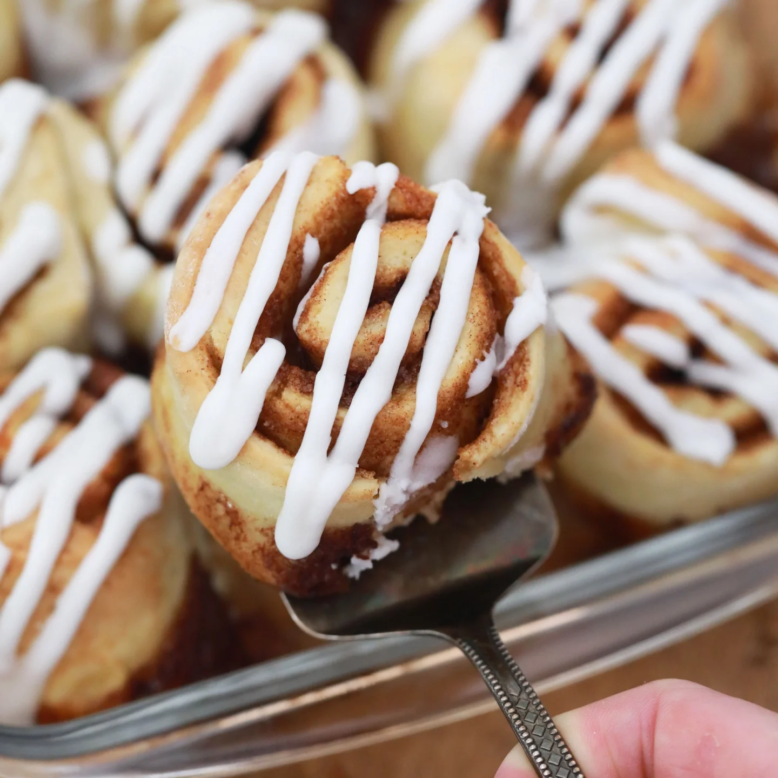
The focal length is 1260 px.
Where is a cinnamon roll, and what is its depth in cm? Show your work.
Location: (351, 363)
Opposite edges: (192, 507), (497, 229)
Size in the image = sqrt((497 - 192)**2 + (507 - 229)**2) = 413 px
Physical size ~ 7.0 cm
Distance = focal length * physical size / size in the image = 1260 * 7.0 / 413 = 21.4 cm
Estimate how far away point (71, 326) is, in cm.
27.9
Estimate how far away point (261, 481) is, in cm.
21.0
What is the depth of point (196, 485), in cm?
22.4
